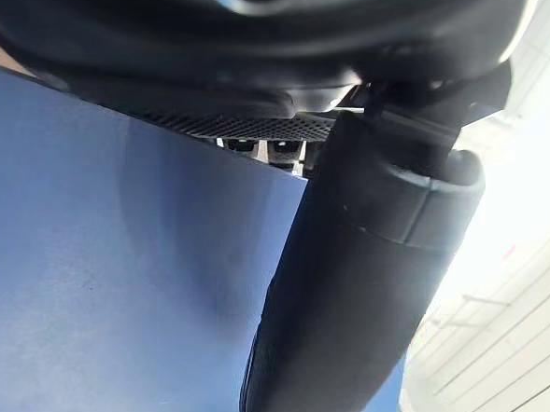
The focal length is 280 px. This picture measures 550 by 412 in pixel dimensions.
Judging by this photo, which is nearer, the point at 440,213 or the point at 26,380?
the point at 440,213

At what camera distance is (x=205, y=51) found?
0.162ft

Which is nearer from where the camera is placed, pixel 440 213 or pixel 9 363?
pixel 440 213

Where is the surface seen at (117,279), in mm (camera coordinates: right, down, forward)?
(-41, 19, 73)

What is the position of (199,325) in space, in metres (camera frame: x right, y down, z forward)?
(-0.023, 0.036, 0.082)

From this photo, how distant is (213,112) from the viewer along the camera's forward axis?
6.6 centimetres

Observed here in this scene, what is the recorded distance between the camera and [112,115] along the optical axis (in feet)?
0.21

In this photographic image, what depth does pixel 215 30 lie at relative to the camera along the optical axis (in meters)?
0.05

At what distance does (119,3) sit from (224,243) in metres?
0.06

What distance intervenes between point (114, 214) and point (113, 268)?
0.01m

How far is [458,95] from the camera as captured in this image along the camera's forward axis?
0.05 m

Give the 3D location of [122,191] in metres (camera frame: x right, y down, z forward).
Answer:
(-0.035, -0.003, 0.067)

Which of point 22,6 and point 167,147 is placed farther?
point 167,147

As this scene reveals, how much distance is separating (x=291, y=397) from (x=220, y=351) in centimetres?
3.4

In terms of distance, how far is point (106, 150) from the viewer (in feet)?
0.21

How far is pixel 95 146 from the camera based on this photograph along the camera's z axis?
63mm

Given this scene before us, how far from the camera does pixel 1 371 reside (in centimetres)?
6.6

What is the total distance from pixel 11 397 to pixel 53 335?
1.8 centimetres

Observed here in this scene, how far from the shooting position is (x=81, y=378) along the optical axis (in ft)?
0.24

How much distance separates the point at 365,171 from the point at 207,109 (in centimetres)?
3.9
